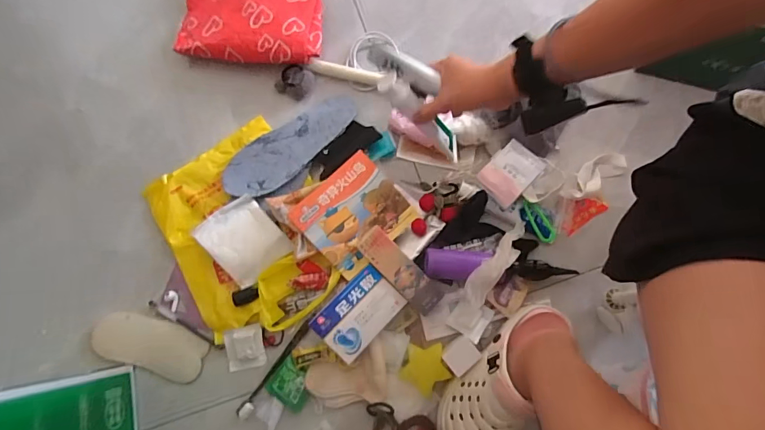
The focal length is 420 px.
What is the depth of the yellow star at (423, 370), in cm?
60.6
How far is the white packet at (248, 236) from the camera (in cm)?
64.0
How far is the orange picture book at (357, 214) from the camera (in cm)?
62.9
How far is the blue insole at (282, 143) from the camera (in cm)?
68.5
